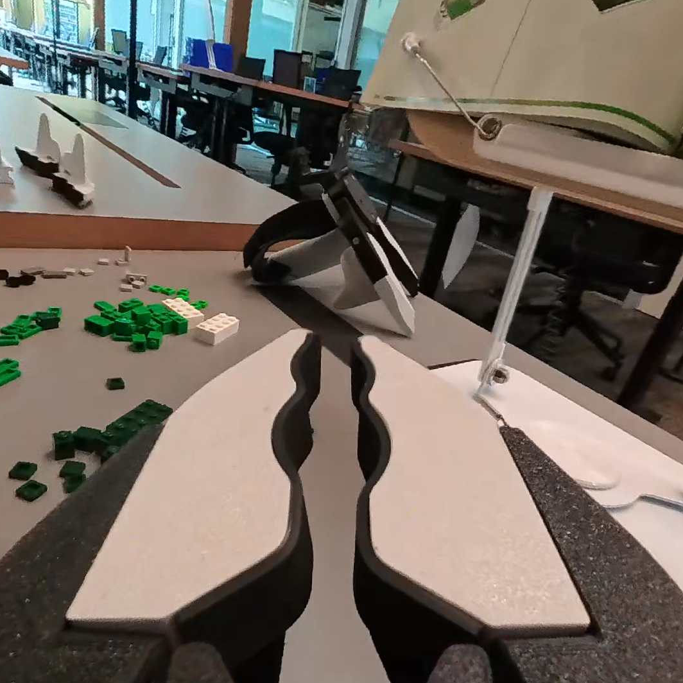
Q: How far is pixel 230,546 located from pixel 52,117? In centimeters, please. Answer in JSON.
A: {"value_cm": 115.2}
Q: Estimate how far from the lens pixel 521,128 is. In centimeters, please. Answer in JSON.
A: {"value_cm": 25.5}
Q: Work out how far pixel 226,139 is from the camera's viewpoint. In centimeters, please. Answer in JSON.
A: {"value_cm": 408.8}
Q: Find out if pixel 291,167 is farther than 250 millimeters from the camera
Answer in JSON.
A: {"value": true}
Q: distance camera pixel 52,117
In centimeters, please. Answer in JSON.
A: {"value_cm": 99.2}
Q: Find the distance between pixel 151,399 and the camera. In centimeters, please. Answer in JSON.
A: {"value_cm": 28.4}
